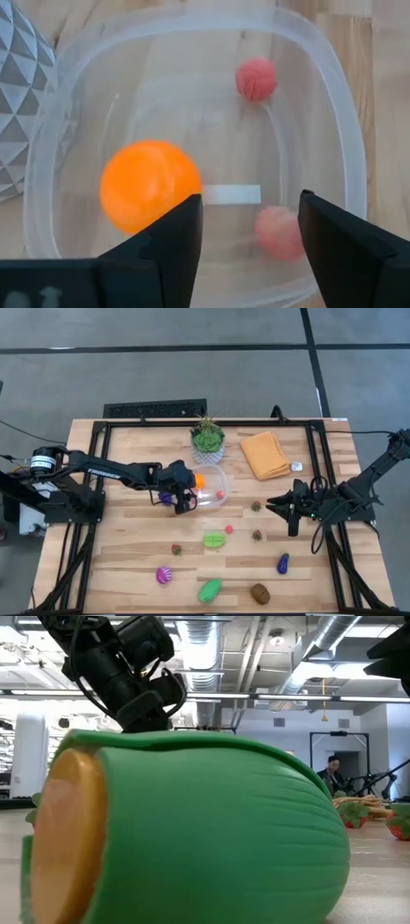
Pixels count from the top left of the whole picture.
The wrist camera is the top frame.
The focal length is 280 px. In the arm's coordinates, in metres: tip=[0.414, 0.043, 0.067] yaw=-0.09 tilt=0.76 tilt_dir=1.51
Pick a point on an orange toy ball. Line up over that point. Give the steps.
Orange toy ball: pixel (150, 185)
Going straight down, the gripper lands at: (243, 230)
Gap right in the image ≈ -0.045 m
Gap up in the image ≈ 0.014 m
Image right, in the arm's axes = (cos(yaw), sin(yaw)) = (cos(-0.09), sin(-0.09)) = (0.996, -0.090)
Image up, in the arm's axes = (-sin(yaw), cos(yaw)) = (0.090, 0.996)
Move = gap right × image right + gap up × image up = -0.045 × (0.996, -0.090) + 0.014 × (0.090, 0.996) = (-0.044, 0.018) m
New position = tip + move = (0.414, 0.043) + (-0.044, 0.018) = (0.370, 0.061) m
Distance to move = √((-0.044)² + 0.018²) = 0.048 m
Lined up to begin with (within 0.02 m)? 0.048 ≥ 0.02, so no
